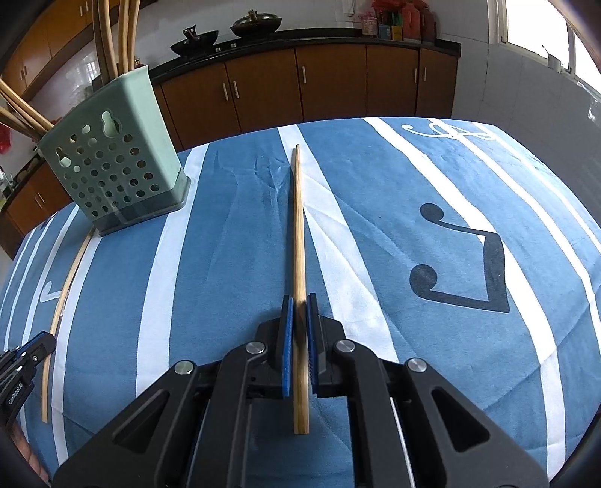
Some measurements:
(1) What's the straight distance from the cloth at 450,187 over to the holder at 112,165?
(A) 5.0 inches
(B) 12.8 inches
(C) 3.1 inches
(D) 8.0 inches
Solution: B
(2) Which object lies further away from the lens, the holder at 112,165 or the cloth at 450,187?
(A) the cloth
(B) the holder
Solution: A
(3) Does the surface at 287,359 appear deeper in the image than the surface at 239,246?
(A) No
(B) Yes
Solution: A
(4) whether the surface at 377,91 is farther from the viewer than the surface at 218,336
(A) Yes
(B) No
Solution: A
(5) Of the surface at 284,362 and the surface at 472,164, is the latter farther from the camera?
(A) No
(B) Yes
Solution: B
(6) What depth would a depth sensor at the camera report for the surface at 128,103?
(A) 4.6 inches
(B) 8.3 inches
Solution: A
